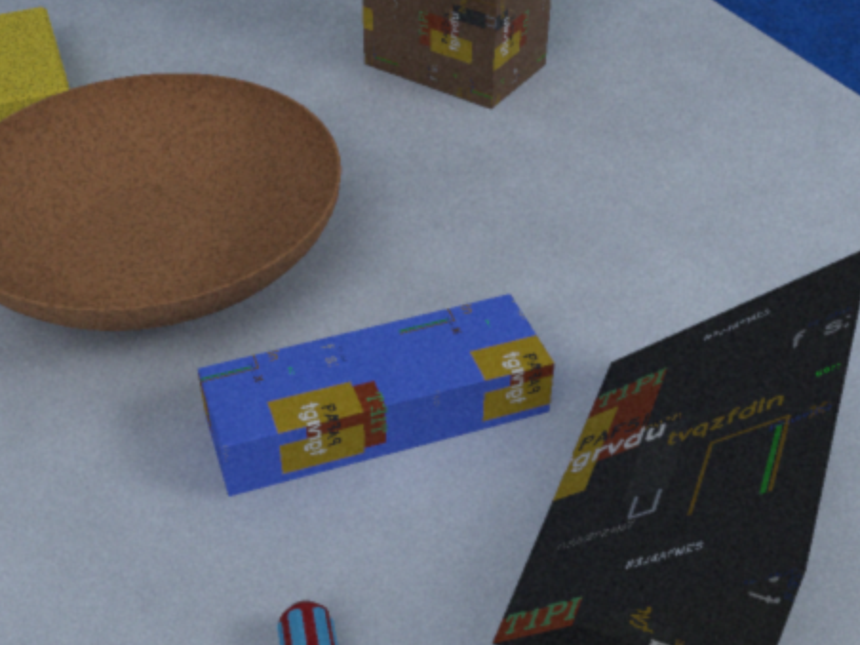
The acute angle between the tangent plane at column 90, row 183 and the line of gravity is 63°.
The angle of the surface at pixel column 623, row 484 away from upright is 42°.
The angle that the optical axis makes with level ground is 43°.
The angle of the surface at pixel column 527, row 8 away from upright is 0°.
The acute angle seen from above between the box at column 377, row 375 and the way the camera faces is 69°.
